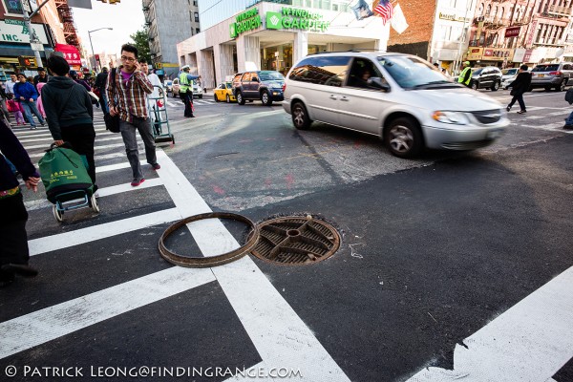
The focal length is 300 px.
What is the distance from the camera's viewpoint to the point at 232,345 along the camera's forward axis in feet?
6.76

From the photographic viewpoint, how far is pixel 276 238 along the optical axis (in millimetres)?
3467

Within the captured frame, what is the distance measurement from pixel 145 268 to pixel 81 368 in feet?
3.56

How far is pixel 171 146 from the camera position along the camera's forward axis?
798 centimetres

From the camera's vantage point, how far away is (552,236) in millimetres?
3324

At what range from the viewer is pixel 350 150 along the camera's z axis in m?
6.85

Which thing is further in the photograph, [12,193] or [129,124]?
[129,124]

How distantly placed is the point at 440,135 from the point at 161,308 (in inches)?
206

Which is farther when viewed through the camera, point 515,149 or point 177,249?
point 515,149

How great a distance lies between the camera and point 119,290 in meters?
2.64

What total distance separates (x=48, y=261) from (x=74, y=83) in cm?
243

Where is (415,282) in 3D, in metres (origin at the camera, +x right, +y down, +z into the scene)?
(1.16, 0.82, 2.65)

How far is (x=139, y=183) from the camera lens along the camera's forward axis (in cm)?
524

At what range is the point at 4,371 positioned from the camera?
1.92 meters

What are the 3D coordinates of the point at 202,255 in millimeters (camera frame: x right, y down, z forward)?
(-890, 686, 3141)

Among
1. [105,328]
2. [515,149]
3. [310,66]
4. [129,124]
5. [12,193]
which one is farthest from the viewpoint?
[310,66]

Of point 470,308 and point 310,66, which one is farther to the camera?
point 310,66

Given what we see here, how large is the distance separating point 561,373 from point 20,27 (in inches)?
1468

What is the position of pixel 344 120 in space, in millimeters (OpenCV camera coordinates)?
(1395, -1695, 7125)

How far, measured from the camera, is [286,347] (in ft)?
6.68

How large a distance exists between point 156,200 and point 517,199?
5369 mm

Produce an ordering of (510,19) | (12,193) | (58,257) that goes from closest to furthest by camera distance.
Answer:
(12,193) → (58,257) → (510,19)

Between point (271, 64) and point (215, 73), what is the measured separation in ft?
33.2
